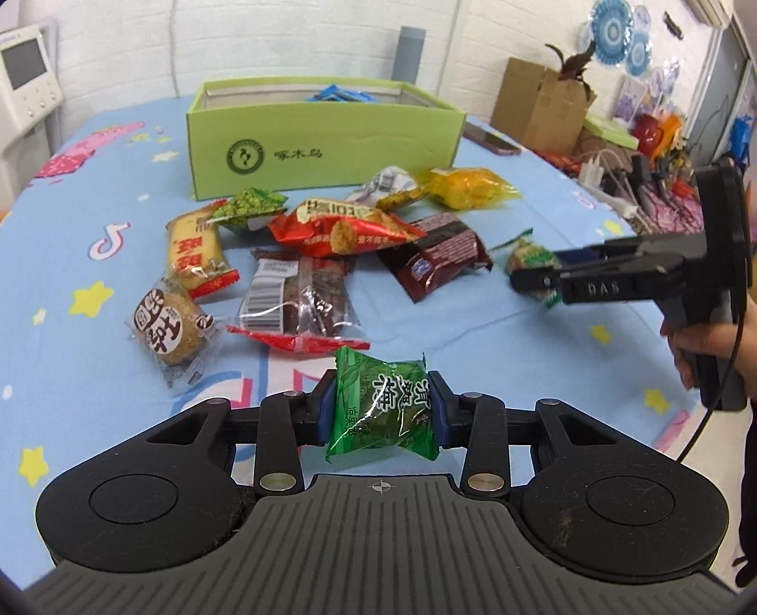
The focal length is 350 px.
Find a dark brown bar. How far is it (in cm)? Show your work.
Location: (435, 253)
Edges: (391, 273), (477, 234)
Apparent size = sqrt((477 - 391)**2 + (273 - 234)**2) = 94 px
True size ~ 7.6 cm
Depth = focal length * true size / apparent size = 350 * 7.6 / 94 = 28.3 cm
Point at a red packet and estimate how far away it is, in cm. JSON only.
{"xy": [340, 227], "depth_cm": 23.6}
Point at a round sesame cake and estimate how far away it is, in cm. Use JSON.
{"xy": [172, 327], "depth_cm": 15.9}
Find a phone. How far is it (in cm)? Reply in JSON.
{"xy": [491, 141], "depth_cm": 56.5}
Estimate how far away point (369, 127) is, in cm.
31.7
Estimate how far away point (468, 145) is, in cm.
54.5
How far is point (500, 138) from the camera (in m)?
0.596
